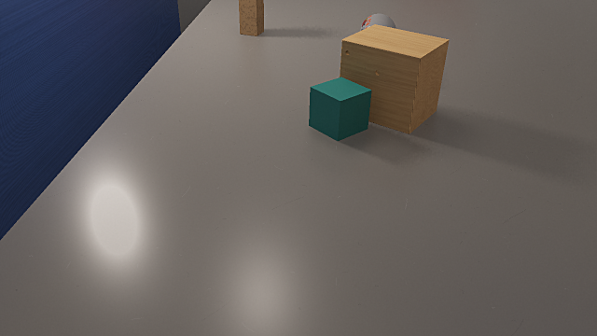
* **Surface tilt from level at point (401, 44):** 0°
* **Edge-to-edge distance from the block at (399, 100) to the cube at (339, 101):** 5 millimeters
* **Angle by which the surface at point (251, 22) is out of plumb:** 0°
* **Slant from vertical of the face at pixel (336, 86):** 90°
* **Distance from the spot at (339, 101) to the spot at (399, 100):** 71 millimeters
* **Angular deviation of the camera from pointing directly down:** 58°
